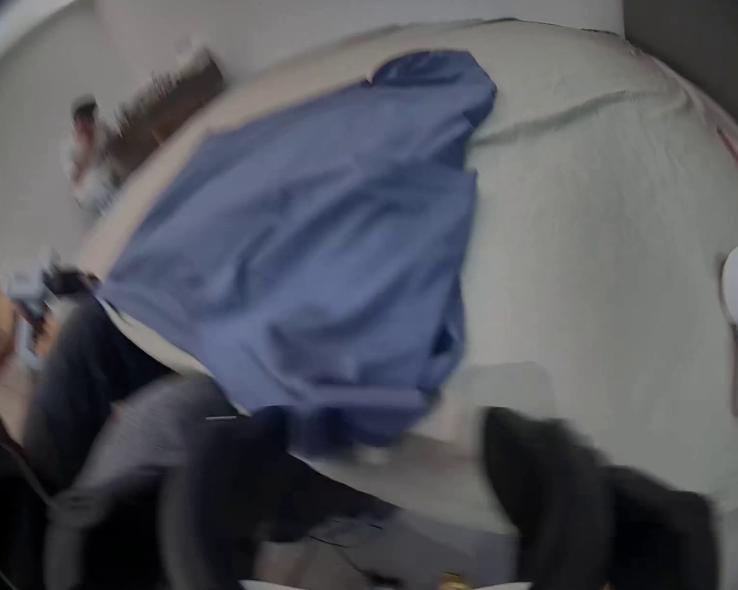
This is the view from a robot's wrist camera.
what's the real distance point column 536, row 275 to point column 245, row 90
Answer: Looks like 131.2 centimetres.
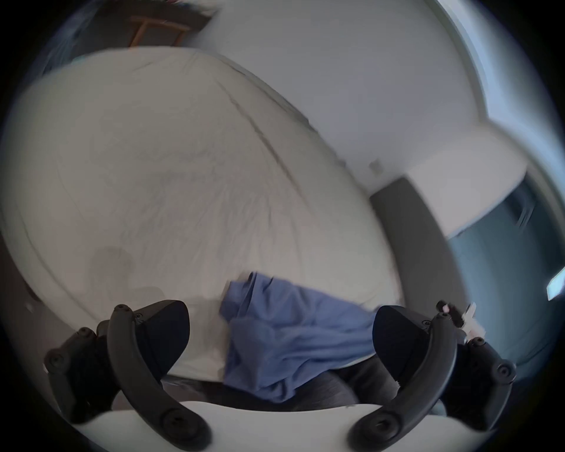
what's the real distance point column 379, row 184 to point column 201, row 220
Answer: Looks like 184.4 centimetres.
